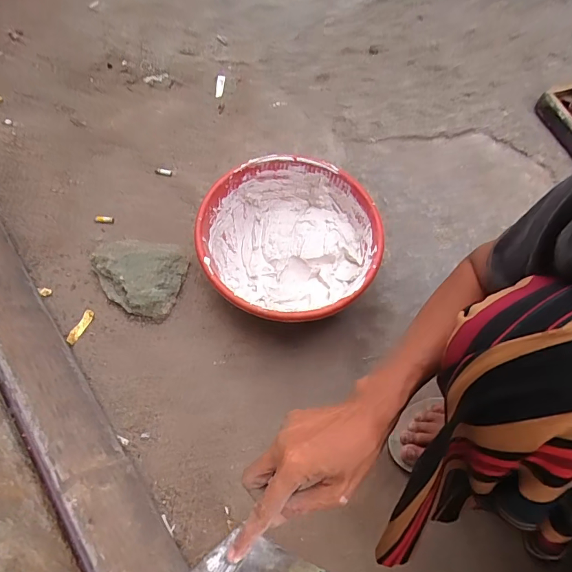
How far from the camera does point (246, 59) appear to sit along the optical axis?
2.774 feet

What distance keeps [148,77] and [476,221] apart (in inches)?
27.52

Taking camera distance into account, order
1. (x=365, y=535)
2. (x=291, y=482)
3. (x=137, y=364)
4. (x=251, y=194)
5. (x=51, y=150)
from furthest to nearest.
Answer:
1. (x=51, y=150)
2. (x=251, y=194)
3. (x=137, y=364)
4. (x=365, y=535)
5. (x=291, y=482)

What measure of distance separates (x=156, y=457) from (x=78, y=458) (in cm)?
9.9

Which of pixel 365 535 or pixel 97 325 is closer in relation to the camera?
pixel 365 535

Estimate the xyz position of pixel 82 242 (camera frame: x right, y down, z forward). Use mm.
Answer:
(-325, -70, 649)

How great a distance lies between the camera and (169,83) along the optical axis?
0.83 m

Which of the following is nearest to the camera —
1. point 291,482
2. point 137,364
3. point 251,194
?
point 291,482

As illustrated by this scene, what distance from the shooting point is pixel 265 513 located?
307 mm

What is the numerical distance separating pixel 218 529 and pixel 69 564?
161mm

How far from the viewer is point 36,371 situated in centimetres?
47.8

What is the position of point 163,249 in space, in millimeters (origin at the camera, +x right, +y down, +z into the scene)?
(-186, -56, 615)

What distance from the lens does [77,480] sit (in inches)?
17.18

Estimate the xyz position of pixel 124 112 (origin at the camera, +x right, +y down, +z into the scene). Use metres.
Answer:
(-0.309, -0.332, 0.777)

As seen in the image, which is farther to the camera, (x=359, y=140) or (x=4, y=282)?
(x=359, y=140)

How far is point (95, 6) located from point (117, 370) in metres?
0.83

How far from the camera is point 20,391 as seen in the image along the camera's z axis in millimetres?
468

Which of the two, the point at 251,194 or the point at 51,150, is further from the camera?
the point at 51,150

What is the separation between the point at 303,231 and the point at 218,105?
1.137ft

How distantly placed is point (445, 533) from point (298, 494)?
0.28 m

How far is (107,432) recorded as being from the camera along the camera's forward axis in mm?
479

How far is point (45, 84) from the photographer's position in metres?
0.81

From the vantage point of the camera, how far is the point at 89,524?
0.42 meters
